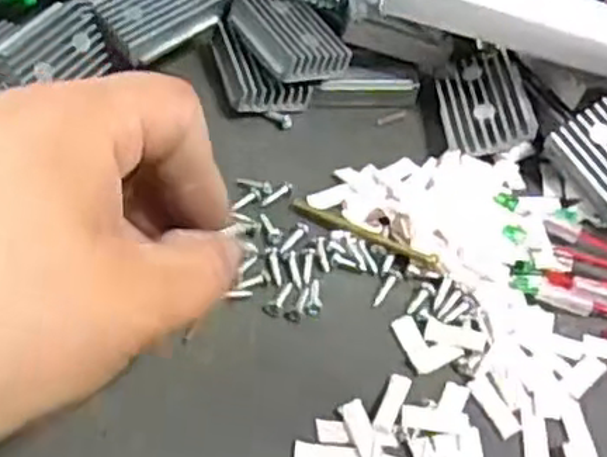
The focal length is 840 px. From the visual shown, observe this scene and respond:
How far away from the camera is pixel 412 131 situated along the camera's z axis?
0.348 m

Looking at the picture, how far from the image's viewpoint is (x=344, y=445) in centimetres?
26.0

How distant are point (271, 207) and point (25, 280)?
5.82 inches

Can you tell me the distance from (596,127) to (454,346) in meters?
0.104

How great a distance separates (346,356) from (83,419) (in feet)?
0.285

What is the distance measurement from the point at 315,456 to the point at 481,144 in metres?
0.146

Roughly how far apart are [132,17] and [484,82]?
5.69 inches

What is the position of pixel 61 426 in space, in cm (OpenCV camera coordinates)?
(-7.3, 6.0, 25.1)

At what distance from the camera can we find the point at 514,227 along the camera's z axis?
1.016 ft

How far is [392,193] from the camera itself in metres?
0.318

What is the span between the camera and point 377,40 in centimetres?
34.6

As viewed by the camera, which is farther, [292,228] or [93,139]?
[292,228]

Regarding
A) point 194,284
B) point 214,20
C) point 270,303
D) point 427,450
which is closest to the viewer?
point 194,284

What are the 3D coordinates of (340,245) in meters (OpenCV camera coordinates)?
(0.013, 0.006, 0.305)

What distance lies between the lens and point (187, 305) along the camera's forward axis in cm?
20.6

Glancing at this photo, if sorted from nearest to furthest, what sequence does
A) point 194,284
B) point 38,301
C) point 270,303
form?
point 38,301 < point 194,284 < point 270,303

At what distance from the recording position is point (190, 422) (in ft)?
0.854

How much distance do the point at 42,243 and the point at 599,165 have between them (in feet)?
0.718

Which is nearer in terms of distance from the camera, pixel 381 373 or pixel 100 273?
pixel 100 273

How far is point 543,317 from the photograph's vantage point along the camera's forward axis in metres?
0.295

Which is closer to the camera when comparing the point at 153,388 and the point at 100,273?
the point at 100,273

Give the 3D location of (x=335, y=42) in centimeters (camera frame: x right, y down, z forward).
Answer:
(1.2, -7.3, 33.5)

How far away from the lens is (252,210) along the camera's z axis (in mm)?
314
